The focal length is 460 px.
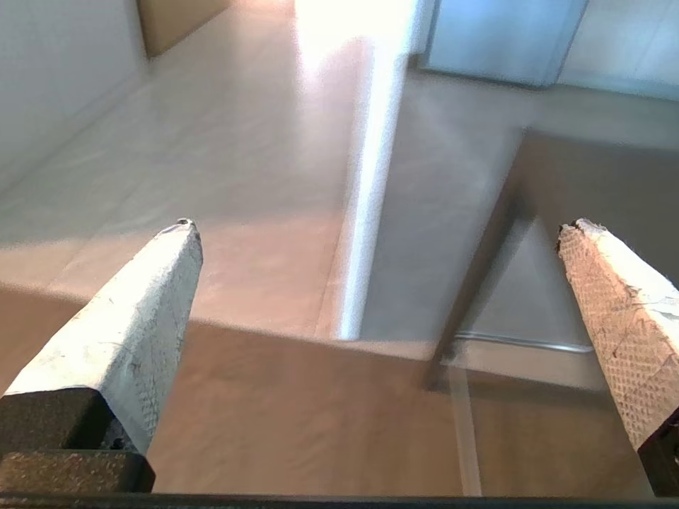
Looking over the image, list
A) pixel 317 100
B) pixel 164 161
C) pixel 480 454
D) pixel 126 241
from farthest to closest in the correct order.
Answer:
pixel 317 100 > pixel 164 161 > pixel 126 241 > pixel 480 454

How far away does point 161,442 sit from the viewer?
2.521 ft

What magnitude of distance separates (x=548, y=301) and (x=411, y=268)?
338 millimetres

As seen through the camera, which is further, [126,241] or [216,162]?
[216,162]

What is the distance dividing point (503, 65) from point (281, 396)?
1.893 metres

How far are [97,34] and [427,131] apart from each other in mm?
1148

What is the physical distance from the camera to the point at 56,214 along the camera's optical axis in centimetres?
116.8

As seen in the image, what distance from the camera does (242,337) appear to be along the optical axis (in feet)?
3.082

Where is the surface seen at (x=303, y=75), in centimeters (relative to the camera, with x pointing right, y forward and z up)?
(-15.5, 198.0, 76.7)

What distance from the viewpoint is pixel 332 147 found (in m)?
1.551

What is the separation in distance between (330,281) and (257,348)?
24.9 centimetres

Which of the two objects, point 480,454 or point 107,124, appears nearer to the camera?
point 480,454

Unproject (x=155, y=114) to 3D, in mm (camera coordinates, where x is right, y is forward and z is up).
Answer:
(-638, 1603, 484)

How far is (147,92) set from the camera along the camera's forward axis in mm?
1726

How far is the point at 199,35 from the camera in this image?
7.313 feet

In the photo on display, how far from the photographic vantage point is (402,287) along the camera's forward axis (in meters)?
1.087

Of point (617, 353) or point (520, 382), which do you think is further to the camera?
point (520, 382)

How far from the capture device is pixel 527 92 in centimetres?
204.7

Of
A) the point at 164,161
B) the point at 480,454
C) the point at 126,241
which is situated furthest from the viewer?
the point at 164,161

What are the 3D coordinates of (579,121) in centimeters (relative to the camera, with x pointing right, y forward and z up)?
(98.6, 188.3, 54.7)

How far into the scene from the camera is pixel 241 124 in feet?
5.282

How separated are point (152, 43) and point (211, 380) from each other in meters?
1.719

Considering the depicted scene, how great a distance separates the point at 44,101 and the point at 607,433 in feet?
5.318
